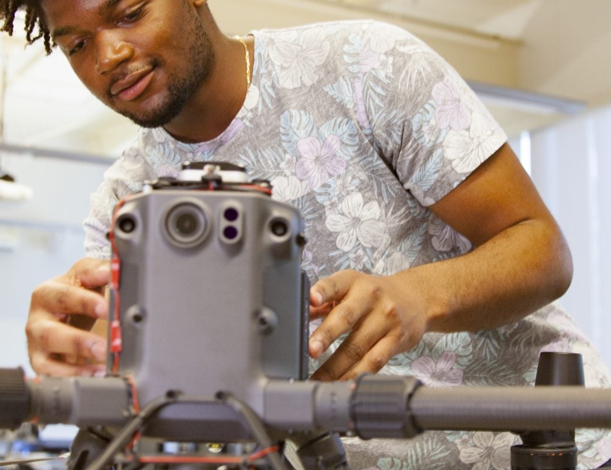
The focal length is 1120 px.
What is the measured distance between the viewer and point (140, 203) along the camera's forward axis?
63 cm

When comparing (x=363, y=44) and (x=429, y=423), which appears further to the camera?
(x=363, y=44)

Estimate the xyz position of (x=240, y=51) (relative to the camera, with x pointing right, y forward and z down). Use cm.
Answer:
(-7, 119, -20)

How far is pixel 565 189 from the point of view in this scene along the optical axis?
719cm

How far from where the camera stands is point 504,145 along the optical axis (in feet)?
3.45

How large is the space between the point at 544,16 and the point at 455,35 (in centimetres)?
61

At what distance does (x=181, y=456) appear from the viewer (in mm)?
608

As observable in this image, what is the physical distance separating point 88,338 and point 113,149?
29.8ft

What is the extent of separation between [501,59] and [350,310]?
7.36m

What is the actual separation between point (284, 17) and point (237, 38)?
218 inches

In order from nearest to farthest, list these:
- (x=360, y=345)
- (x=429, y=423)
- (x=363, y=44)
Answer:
(x=429, y=423)
(x=360, y=345)
(x=363, y=44)

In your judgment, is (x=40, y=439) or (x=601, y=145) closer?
(x=601, y=145)

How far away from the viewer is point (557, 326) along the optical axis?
125 centimetres

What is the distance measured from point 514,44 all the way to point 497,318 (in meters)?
7.23

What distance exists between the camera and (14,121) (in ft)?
30.6

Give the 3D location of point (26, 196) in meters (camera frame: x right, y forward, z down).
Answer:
(-1.63, 6.42, -0.23)

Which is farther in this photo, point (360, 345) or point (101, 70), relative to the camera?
point (101, 70)

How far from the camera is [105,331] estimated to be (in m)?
0.93

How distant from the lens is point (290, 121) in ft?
3.83

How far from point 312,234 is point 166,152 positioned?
188 mm

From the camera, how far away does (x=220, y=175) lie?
0.66 metres

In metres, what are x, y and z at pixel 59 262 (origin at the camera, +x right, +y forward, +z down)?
(-2.33, 10.45, 0.26)

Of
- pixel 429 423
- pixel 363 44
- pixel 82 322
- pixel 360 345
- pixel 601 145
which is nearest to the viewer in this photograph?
pixel 429 423
